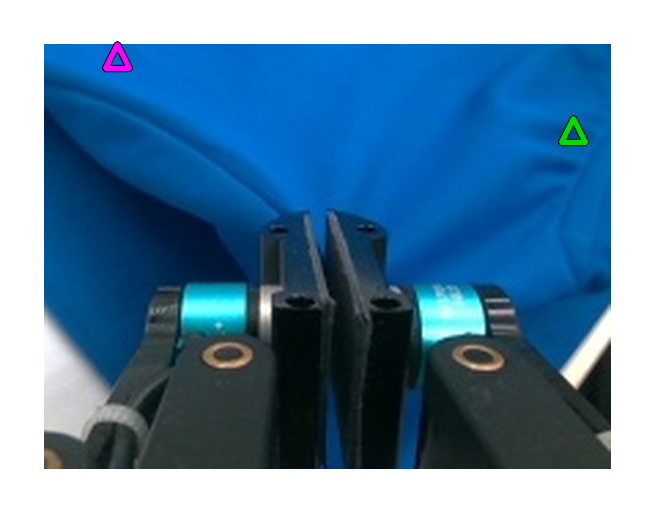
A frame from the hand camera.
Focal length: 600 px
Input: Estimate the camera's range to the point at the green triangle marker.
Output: roughly 208mm
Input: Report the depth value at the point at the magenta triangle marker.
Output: roughly 156mm
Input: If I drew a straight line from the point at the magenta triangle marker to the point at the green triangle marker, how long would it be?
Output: roughly 149mm
